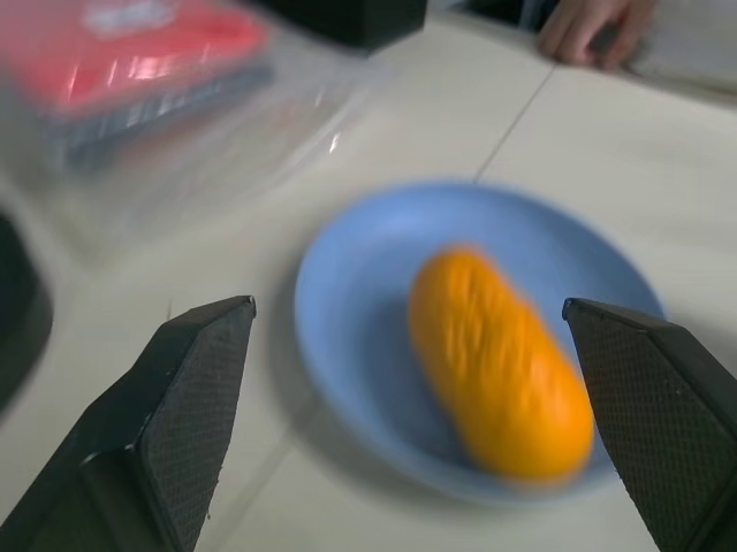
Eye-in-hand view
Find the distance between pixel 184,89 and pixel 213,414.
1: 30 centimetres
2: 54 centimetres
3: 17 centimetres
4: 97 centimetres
1
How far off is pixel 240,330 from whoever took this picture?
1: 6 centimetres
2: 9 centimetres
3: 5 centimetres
2
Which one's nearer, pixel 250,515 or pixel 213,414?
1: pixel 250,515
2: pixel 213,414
2
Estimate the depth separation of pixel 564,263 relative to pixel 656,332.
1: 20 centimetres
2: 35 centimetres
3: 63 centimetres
1
